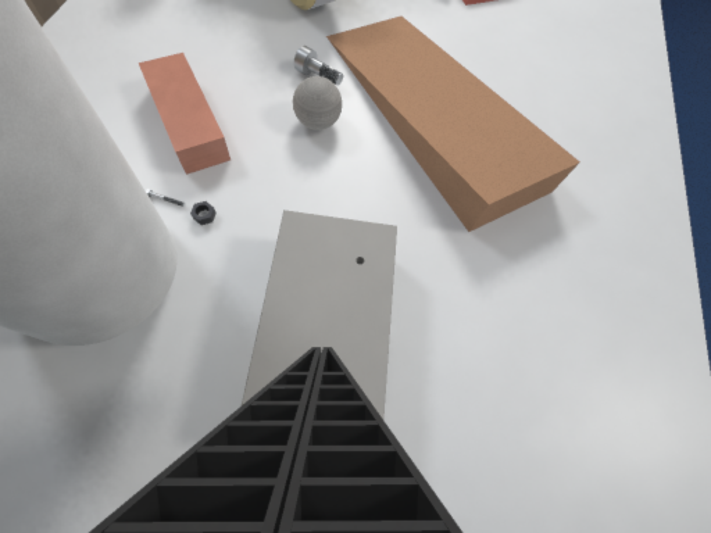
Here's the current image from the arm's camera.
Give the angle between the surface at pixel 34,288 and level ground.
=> 89 deg
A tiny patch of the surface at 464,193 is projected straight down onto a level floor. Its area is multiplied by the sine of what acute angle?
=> 0 deg
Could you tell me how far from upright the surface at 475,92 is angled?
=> 81 deg
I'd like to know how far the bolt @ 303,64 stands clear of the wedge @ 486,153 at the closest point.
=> 0.015 metres
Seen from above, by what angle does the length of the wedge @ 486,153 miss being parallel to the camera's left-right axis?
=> 61 deg
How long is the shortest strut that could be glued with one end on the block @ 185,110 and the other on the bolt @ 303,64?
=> 0.074 metres
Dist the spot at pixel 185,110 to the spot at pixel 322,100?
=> 0.091 metres
